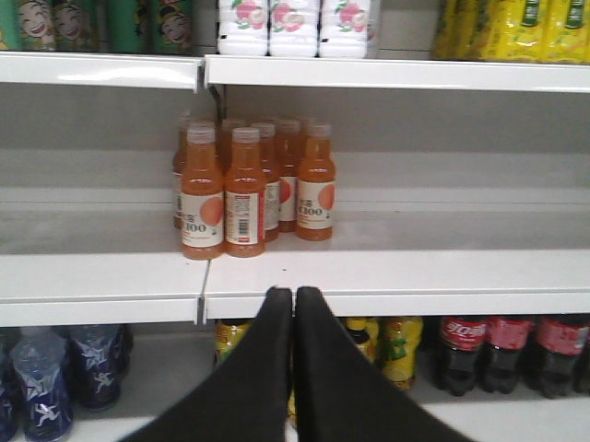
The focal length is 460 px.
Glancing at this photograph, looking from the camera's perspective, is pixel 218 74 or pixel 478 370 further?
pixel 478 370

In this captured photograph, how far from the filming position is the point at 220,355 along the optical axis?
774 mm

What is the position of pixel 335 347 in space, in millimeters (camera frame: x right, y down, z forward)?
(8, 26, 86)

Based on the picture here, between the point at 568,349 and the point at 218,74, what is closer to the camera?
the point at 218,74

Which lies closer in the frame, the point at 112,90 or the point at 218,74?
the point at 218,74

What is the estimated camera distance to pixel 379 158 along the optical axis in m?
0.92

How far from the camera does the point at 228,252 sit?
711 mm

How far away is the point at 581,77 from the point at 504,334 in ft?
1.56

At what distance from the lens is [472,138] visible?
923 mm

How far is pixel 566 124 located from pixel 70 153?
0.97m

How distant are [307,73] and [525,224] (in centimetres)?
61.6

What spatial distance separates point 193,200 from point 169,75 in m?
0.22

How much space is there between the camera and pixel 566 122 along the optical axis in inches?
36.31

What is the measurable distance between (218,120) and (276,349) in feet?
2.69

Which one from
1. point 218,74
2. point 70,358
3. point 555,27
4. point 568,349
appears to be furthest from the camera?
point 568,349

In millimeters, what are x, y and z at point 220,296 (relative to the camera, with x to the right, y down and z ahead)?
(-94, 118, 598)

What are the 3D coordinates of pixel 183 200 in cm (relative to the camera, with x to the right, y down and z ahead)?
(-16.0, -1.0, 67.2)

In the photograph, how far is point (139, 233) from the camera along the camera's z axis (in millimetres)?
781

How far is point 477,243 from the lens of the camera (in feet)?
2.62

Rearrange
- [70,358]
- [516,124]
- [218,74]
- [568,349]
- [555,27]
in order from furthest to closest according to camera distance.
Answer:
[516,124] → [568,349] → [70,358] → [555,27] → [218,74]

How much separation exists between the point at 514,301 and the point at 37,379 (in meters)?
0.69

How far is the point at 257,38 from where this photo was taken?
0.57 m

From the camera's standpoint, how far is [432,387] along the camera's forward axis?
87.3cm
